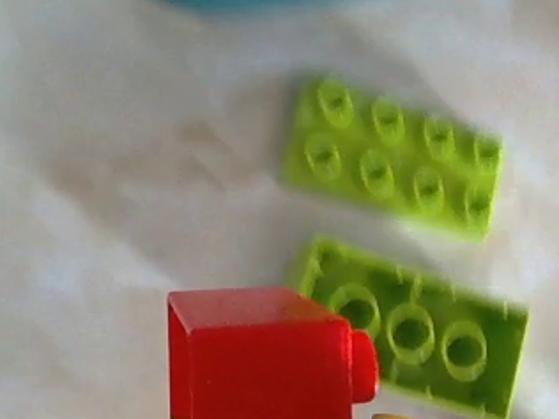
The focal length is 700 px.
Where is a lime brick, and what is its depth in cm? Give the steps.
Position in the image: (372, 152)
Opposite edges: (293, 126), (496, 185)
Size in pixels = sqrt((496 - 293)**2 + (185 - 126)**2) = 211 px
Real size ~ 6.3 cm
Depth = focal length * real size / size in pixels = 700 * 6.3 / 211 = 20.9 cm
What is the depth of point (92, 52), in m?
0.191
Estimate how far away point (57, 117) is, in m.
0.186
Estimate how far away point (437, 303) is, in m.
0.186
